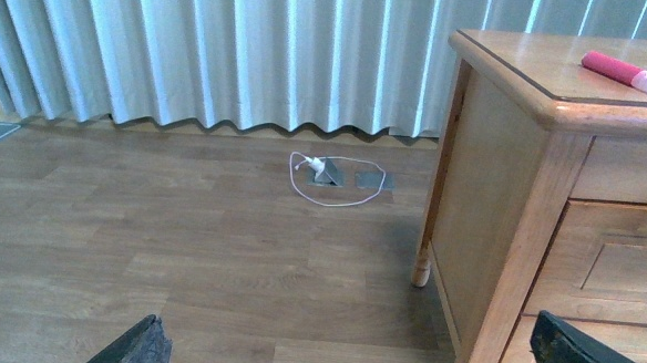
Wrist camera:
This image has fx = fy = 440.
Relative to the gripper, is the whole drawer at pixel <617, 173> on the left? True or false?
False

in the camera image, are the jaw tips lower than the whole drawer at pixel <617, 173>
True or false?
True

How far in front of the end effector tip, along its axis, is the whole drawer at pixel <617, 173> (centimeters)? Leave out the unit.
31.1

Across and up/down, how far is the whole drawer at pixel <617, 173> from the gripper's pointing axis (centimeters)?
28.8 right, 8.0 down

